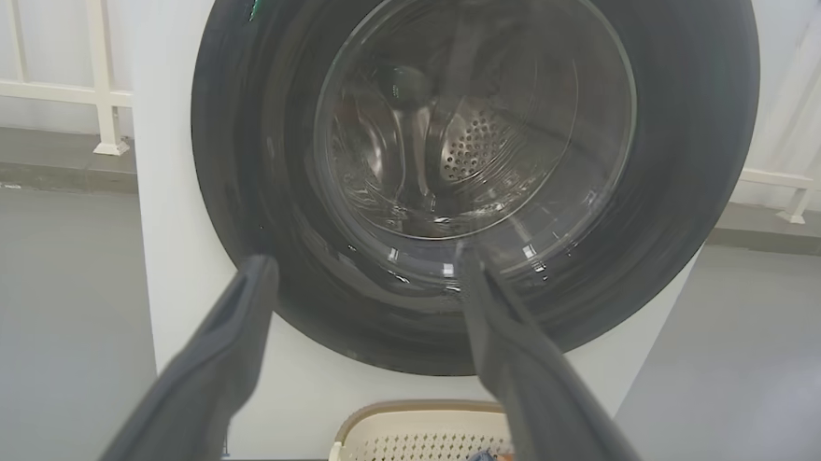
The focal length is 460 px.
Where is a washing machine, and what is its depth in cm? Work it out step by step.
Pixel: (460, 44)
Endpoints: (137, 157), (745, 157)
Apparent size = 745 − 137 = 608 px
Physical size ≈ 51.2 cm
Distance from the camera = focal length × physical size ÷ apparent size = 460 × 51.2 ÷ 608 = 38.7 cm
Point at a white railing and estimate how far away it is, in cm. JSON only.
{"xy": [107, 100], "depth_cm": 107.2}
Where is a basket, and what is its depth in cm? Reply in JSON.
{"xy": [406, 442], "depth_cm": 54.3}
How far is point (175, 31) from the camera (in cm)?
33.6
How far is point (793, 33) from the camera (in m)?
0.396
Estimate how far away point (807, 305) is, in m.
1.059
